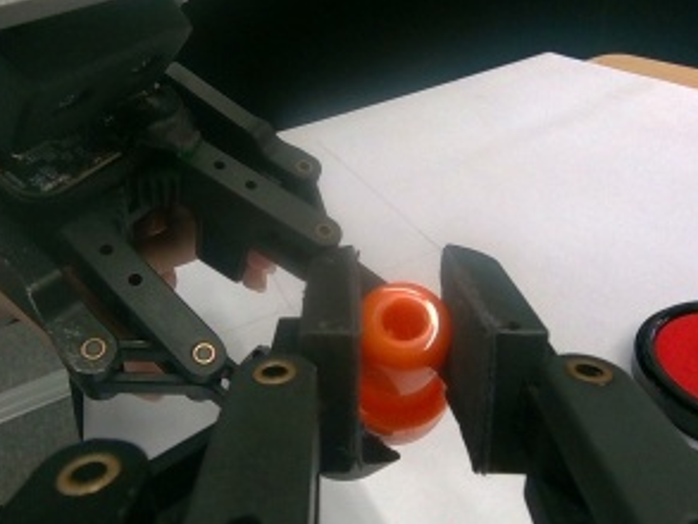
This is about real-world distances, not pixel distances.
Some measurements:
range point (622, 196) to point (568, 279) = 9.2cm.
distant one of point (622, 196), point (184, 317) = Point (622, 196).
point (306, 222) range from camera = 13.7cm.
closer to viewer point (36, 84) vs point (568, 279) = Point (36, 84).
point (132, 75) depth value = 11.2cm.
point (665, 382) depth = 18.8cm.
